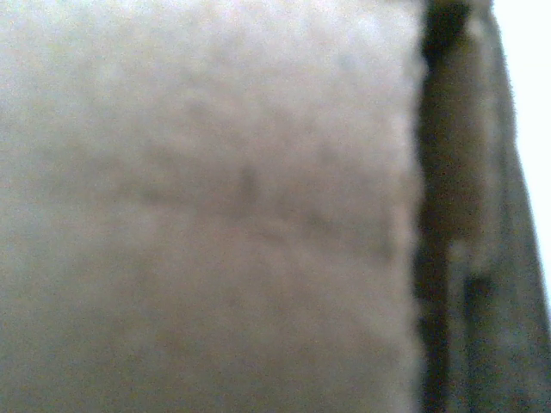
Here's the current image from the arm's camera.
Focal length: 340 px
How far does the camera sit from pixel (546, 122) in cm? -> 22.0 cm.
